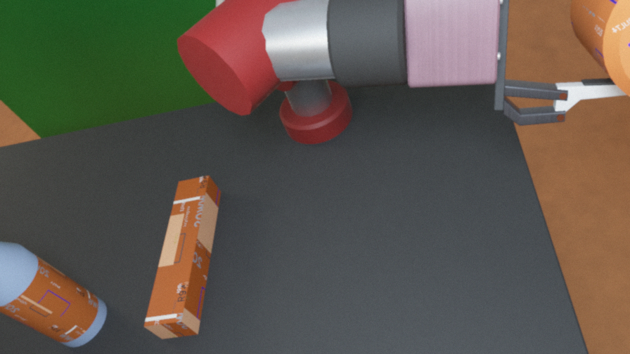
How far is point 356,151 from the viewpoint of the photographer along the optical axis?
58.7 centimetres

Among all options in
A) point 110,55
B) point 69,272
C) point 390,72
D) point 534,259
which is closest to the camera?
point 390,72

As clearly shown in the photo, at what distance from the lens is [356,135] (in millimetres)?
604

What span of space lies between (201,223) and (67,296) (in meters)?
0.156

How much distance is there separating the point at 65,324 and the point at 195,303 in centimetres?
14.0

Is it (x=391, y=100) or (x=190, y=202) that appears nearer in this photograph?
(x=190, y=202)

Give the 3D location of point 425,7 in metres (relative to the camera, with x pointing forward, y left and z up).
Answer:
(0.289, -0.069, 0.106)

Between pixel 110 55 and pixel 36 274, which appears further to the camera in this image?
pixel 110 55

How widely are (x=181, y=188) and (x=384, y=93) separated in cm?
30.0

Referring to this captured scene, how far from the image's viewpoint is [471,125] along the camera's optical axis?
0.559 metres

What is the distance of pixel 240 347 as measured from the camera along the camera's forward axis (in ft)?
1.527

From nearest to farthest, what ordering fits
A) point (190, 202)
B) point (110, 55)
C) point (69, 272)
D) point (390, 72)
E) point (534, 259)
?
point (390, 72) → point (534, 259) → point (190, 202) → point (69, 272) → point (110, 55)

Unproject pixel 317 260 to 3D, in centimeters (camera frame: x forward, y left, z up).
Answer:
(50.3, -0.3, -9.1)

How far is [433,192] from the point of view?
20.26 inches

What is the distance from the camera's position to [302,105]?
587 millimetres

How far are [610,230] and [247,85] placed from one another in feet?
3.669

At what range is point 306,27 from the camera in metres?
0.309

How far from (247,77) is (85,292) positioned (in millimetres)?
355

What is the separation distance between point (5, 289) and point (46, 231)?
254 millimetres

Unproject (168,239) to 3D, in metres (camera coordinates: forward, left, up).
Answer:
(0.535, 0.170, -0.073)

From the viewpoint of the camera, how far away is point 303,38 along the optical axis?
12.25 inches

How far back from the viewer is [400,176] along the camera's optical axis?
21.32 inches
